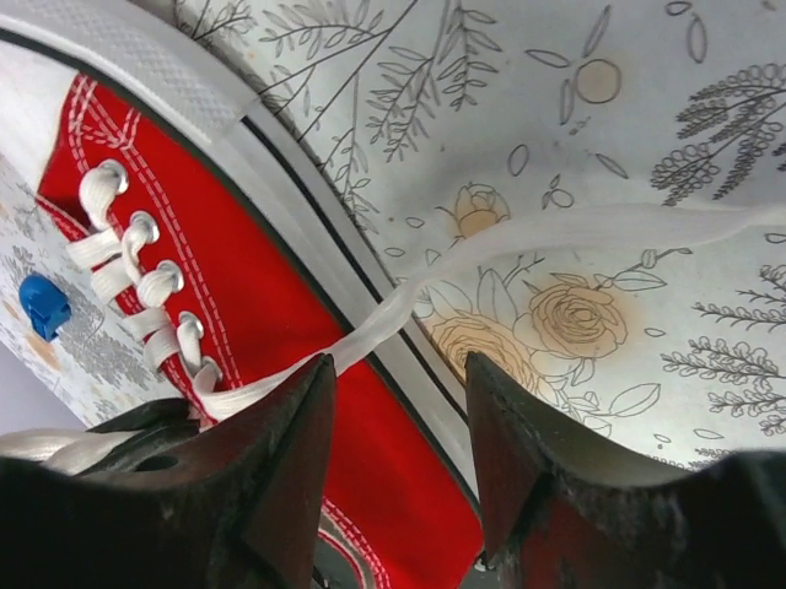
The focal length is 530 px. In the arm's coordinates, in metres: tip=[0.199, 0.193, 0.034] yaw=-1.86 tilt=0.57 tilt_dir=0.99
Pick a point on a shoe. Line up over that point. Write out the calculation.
Shoe: pixel (189, 203)
Going straight down, the gripper lands at: (452, 301)
Gap right in the picture ~ -0.065 m
Gap up in the picture ~ 0.036 m
Picture right, in the arm's axes = (cos(yaw), sin(yaw)) = (cos(-1.86), sin(-1.86)) = (-0.285, -0.958)
Picture up, in the arm's axes = (-sin(yaw), cos(yaw)) = (0.958, -0.285)
Move = gap right * picture right + gap up * picture up = -0.065 * (-0.285, -0.958) + 0.036 * (0.958, -0.285) = (0.053, 0.052) m
New position = tip + move = (0.199, 0.193) + (0.053, 0.052) = (0.252, 0.245) m
Distance to move = sqrt(0.053**2 + 0.052**2) = 0.074 m
Lined up to begin with (within 0.02 m)? 0.074 >= 0.02, so no
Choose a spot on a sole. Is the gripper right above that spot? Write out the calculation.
Sole: pixel (103, 37)
Going straight down, the gripper lands at: (452, 301)
Gap right in the picture ~ -0.091 m
Gap up in the picture ~ 0.074 m
Picture right, in the arm's axes = (cos(yaw), sin(yaw)) = (cos(-1.86), sin(-1.86)) = (-0.285, -0.958)
Picture up, in the arm's axes = (-sin(yaw), cos(yaw)) = (0.958, -0.285)
Move = gap right * picture right + gap up * picture up = -0.091 * (-0.285, -0.958) + 0.074 * (0.958, -0.285) = (0.097, 0.066) m
New position = tip + move = (0.199, 0.193) + (0.097, 0.066) = (0.296, 0.259) m
Distance to move = sqrt(0.097**2 + 0.066**2) = 0.117 m
Lined up (within 0.02 m)? 0.117 >= 0.02, so no
